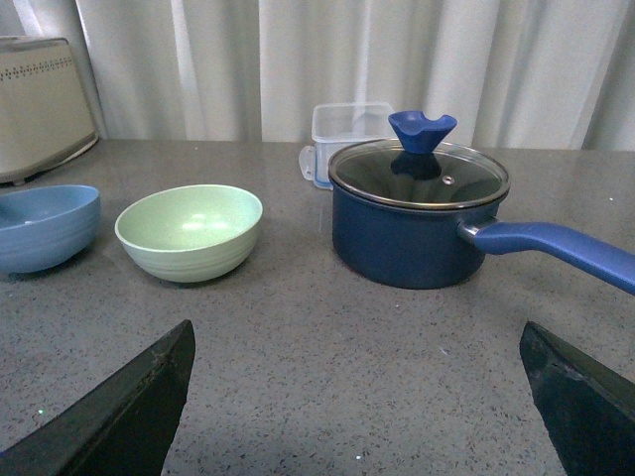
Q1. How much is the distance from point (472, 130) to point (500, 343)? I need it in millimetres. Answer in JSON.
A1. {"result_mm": 521}

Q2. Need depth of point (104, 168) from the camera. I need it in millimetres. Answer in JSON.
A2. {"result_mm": 642}

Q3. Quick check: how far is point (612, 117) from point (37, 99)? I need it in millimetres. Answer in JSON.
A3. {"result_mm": 979}

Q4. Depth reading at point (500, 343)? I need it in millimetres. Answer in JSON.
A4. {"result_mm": 309}

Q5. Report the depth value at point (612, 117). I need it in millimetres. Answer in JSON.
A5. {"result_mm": 722}

